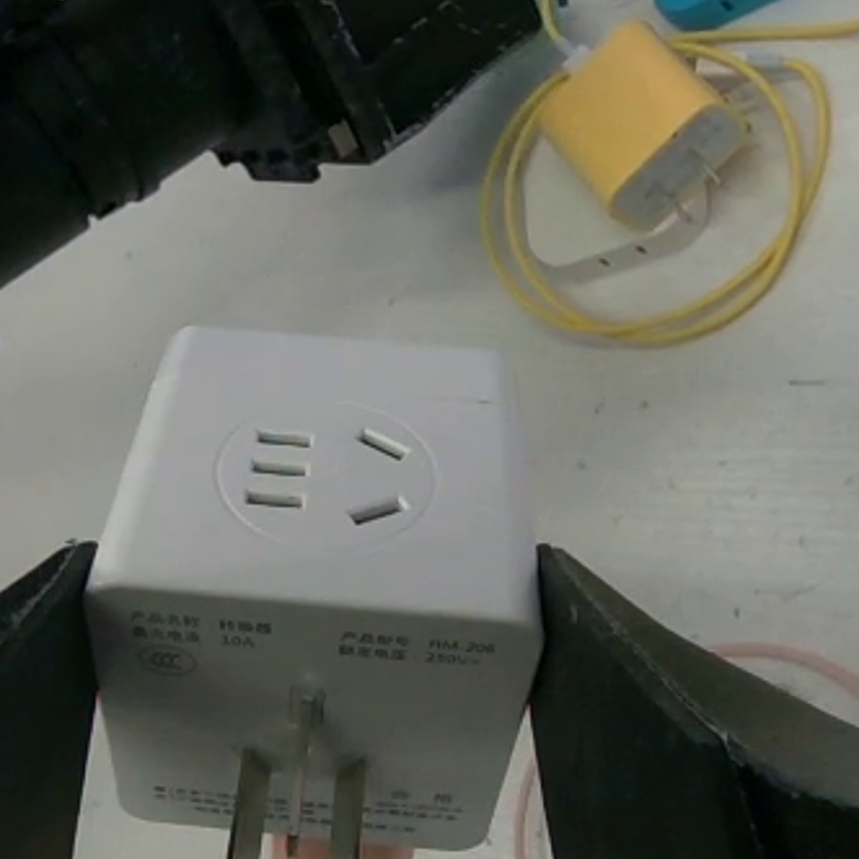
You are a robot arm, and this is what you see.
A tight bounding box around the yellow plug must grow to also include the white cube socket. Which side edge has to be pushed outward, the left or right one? Left.
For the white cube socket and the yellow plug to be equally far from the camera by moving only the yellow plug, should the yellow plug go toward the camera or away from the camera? Toward the camera.
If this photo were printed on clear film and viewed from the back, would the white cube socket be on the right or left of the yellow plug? Right.
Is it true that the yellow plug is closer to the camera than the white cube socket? No.
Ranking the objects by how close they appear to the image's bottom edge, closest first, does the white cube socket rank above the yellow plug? Yes.
